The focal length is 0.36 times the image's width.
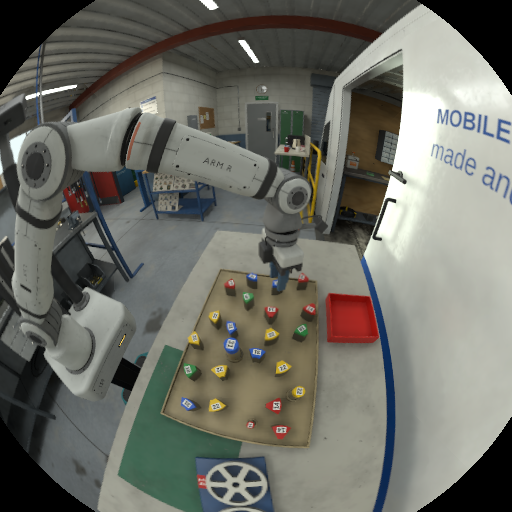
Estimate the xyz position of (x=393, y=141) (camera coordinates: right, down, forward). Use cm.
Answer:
(174.3, -145.2, 151.3)

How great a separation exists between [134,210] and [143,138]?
4005mm

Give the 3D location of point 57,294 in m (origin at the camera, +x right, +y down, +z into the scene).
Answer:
(-2.218, 0.430, 1.120)

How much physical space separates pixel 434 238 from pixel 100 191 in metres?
5.89

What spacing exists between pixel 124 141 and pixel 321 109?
537.5cm

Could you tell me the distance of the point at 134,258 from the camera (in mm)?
2008

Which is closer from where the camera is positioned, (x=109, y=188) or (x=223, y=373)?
(x=223, y=373)

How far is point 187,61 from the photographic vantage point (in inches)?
79.42

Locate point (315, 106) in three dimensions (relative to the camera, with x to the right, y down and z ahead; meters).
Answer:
(1.568, -3.940, 3.479)

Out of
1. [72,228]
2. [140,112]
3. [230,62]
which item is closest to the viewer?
[140,112]

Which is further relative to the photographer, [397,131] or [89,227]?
[89,227]

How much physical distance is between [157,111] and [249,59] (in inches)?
102.73

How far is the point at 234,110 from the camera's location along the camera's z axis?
3.95 metres

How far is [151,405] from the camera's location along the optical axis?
0.27m

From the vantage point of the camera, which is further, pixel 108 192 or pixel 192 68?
pixel 108 192

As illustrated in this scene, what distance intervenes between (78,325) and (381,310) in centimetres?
108.5

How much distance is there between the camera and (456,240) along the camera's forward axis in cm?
25.9

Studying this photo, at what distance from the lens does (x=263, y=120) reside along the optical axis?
3.97 meters

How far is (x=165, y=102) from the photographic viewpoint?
6.857 ft

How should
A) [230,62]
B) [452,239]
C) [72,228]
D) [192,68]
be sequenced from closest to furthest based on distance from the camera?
[452,239], [72,228], [192,68], [230,62]

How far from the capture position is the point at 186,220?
8.805ft

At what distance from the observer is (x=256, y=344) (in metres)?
0.41

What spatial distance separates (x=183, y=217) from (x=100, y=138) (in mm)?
2882
